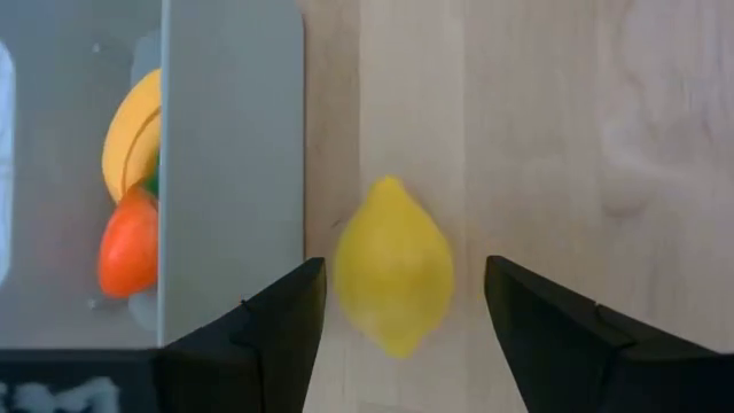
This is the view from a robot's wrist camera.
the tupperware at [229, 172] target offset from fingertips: left: 0.06 metres; up: 0.02 metres; forward: 0.02 metres
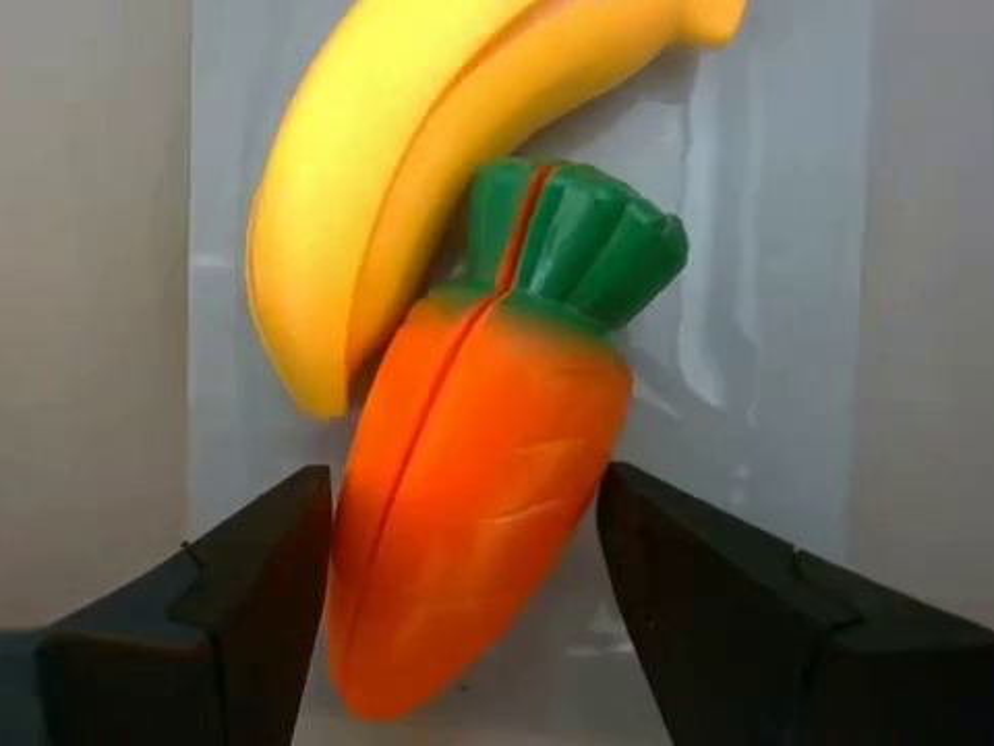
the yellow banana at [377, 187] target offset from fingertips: left: 0.01 metres; up: 0.05 metres; forward: 0.00 metres
